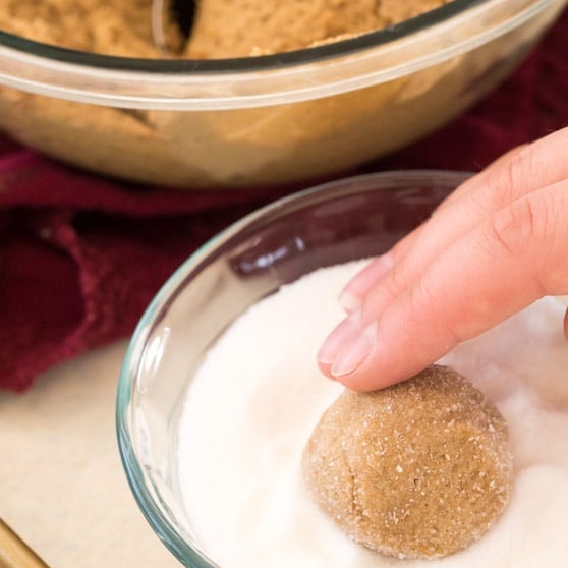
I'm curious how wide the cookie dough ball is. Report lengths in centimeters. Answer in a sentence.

The cookie dough ball is approximately 3.9 centimeters in width.

